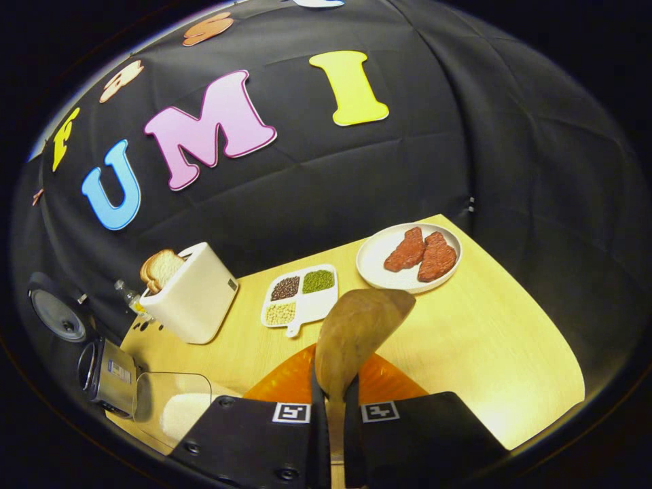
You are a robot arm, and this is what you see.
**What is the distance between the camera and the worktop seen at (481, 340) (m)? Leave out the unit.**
0.20

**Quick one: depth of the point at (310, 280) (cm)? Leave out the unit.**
44

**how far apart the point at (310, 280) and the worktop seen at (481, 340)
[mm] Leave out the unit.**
335

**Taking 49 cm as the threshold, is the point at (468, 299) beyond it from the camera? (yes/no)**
no

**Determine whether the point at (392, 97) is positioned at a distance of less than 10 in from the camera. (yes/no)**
no

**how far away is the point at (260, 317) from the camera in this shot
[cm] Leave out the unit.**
40

